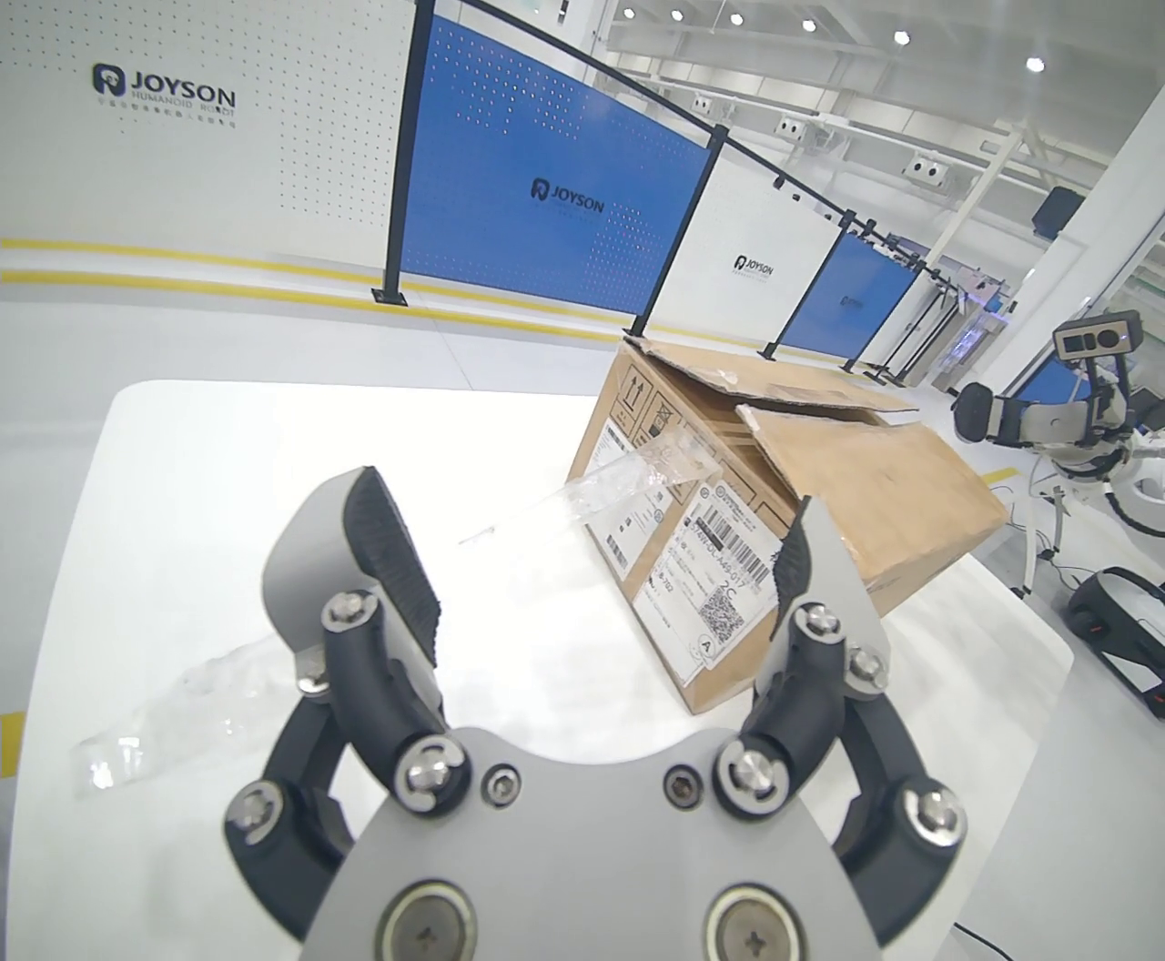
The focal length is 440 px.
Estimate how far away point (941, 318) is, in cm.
460.7
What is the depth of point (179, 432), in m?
0.33
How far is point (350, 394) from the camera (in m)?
0.43
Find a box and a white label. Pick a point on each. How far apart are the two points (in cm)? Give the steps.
Box: at (689, 551), depth ≈ 29.8 cm
White label: at (710, 589), depth ≈ 28.4 cm
Offset in the image plane ≈ 2.5 cm
Depth offset = 29.8 - 28.4 = 1.4 cm
Distance = √(offset in the image plane² + depth offset²) = √(2.5² + 1.4²) = 2.9 cm
